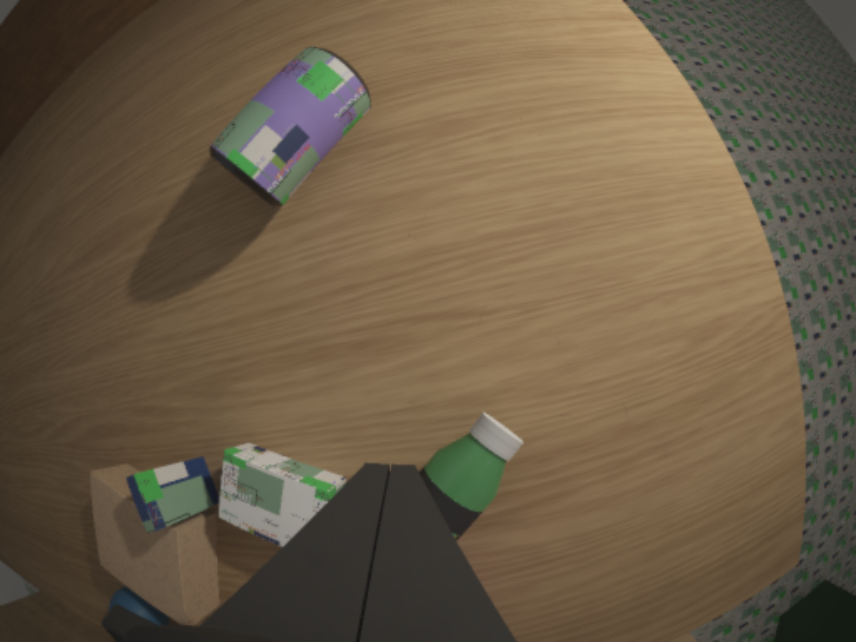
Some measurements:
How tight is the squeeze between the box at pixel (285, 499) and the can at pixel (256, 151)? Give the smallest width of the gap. 17.3 cm
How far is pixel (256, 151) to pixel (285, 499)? 22.2 cm
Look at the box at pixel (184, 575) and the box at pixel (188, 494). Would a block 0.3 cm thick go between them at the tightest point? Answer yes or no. yes
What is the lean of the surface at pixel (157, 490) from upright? 0 degrees
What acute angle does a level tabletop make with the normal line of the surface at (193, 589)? 0 degrees
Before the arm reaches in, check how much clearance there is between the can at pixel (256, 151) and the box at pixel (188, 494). 20.3 cm
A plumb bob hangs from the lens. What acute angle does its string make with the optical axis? 10 degrees
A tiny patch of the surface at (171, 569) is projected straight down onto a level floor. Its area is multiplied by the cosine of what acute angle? 1 degree
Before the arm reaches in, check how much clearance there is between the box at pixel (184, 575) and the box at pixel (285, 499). 3.1 cm
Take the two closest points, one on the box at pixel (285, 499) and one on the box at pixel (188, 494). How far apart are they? 2.1 cm
